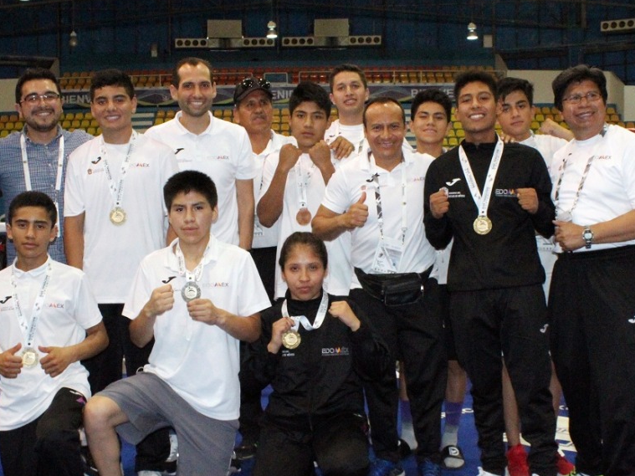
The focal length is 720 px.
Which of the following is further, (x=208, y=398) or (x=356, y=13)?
(x=356, y=13)

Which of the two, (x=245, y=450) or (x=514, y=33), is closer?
(x=245, y=450)

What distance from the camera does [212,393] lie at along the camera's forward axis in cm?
358

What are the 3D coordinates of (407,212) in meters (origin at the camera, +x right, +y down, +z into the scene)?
(0.48, -0.13, 3.86)

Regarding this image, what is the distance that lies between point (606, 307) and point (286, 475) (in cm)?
174

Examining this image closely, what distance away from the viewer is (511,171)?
364cm

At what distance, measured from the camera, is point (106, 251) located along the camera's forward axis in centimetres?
389

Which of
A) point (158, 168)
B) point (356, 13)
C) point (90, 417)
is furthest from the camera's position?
point (356, 13)

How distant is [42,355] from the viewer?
11.2 ft

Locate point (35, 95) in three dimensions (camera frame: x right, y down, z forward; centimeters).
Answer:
(-158, -79, 402)

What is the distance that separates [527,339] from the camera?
3504 millimetres

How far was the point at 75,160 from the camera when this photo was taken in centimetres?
401

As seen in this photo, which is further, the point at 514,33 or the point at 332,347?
the point at 514,33

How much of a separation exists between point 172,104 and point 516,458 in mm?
22206

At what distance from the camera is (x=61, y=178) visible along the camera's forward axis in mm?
4137

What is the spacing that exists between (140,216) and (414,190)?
1.51 m

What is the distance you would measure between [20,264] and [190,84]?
1389 millimetres

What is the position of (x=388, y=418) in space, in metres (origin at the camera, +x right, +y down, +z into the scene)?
(0.39, 0.99, 3.89)

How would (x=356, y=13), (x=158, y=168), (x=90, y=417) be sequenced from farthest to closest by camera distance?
1. (x=356, y=13)
2. (x=158, y=168)
3. (x=90, y=417)

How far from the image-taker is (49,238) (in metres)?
3.55

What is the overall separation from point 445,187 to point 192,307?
1.42 m

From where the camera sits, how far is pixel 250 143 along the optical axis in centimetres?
444

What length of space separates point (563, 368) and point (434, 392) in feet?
2.16
